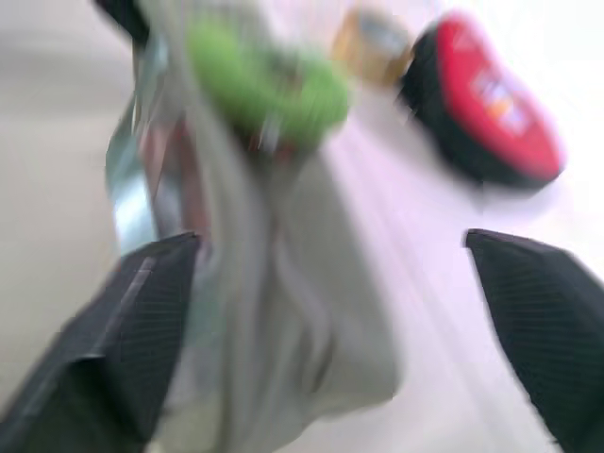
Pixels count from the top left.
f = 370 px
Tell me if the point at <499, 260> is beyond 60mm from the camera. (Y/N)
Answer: Y
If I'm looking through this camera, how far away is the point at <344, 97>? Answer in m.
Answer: 0.173
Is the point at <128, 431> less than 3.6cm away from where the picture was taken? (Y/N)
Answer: N
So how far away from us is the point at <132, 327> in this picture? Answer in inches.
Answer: 2.4
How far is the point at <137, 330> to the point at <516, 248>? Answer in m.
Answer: 0.078
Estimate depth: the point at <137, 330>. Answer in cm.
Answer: 6.3
